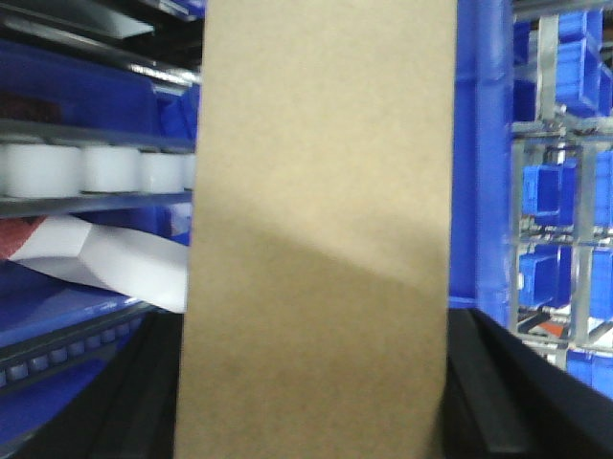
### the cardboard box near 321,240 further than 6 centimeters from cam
yes

